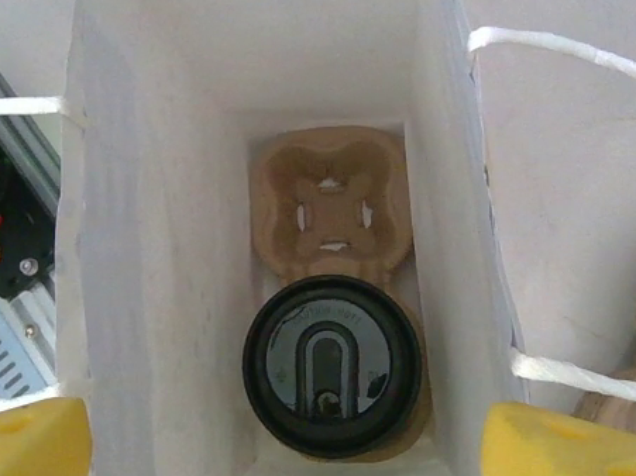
> the depth at the brown cup tray @ column 332, row 207?
381 millimeters.
> the depth at the spot at pixel column 296, row 341?
270 millimeters.
> the depth at the takeout coffee @ column 332, row 369?
265 millimeters.
> the depth at the spot at pixel column 559, row 337?
383 millimeters.
